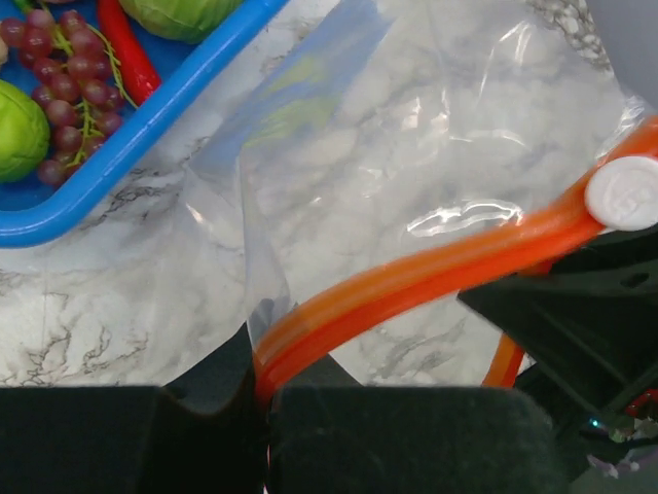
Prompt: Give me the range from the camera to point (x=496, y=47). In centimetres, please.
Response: 53.2 centimetres

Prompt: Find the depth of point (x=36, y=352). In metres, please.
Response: 0.303 metres

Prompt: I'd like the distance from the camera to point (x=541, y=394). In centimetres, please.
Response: 47.7 centimetres

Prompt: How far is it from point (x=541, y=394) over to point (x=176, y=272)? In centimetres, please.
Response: 39.0 centimetres

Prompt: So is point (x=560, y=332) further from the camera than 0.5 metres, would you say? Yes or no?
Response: No

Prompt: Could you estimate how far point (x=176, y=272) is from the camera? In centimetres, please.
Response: 35.1 centimetres

